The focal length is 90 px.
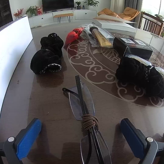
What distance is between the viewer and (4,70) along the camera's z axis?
13.8 centimetres

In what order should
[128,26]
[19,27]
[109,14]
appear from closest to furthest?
[19,27]
[128,26]
[109,14]

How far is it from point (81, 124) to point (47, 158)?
62mm

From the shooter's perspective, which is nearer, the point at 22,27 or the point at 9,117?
the point at 9,117

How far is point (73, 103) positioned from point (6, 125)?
0.12 metres

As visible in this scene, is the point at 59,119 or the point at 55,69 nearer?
the point at 59,119

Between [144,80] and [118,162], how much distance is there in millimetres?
127

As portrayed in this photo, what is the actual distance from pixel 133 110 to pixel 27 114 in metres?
0.16

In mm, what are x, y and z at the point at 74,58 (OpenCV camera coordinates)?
(-15, -51, 201)

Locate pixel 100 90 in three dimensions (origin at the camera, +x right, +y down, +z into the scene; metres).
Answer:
(0.029, 0.013, 0.145)

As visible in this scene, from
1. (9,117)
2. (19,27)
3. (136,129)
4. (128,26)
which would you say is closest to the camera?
(136,129)

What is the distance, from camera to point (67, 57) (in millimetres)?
203

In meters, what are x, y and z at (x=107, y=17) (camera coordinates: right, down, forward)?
(0.133, -0.342, 0.397)

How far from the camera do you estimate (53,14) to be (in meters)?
2.03

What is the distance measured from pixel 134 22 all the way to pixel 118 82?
2.80 meters

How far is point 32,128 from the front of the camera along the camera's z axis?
7.9 cm

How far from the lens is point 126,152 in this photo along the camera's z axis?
0.273 ft

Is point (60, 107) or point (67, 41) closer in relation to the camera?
point (60, 107)

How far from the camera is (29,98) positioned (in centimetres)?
13.3

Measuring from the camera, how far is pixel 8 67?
154 millimetres

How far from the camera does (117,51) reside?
0.22 meters

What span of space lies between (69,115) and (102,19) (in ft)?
1.63

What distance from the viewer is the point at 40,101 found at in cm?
13.1
